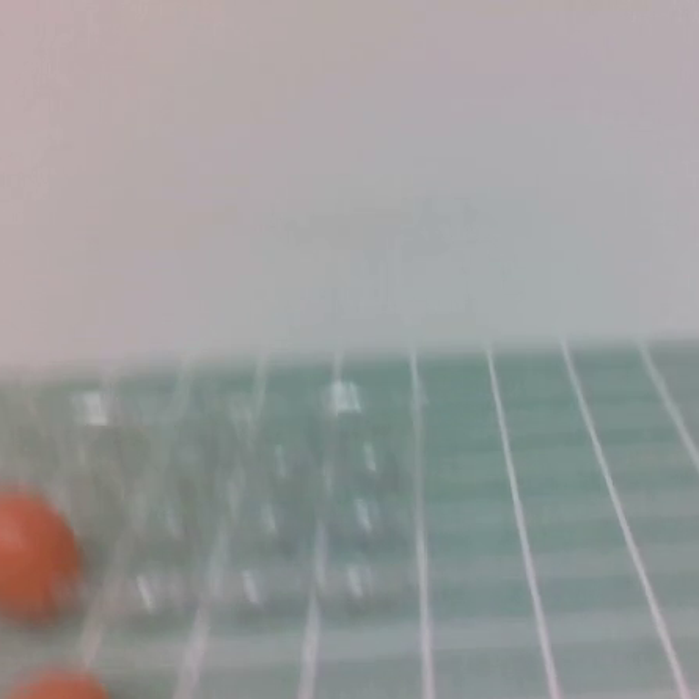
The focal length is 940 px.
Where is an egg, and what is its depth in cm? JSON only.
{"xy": [22, 552], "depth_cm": 37.9}
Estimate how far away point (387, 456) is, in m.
0.462
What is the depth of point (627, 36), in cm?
50.4
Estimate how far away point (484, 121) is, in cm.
52.8
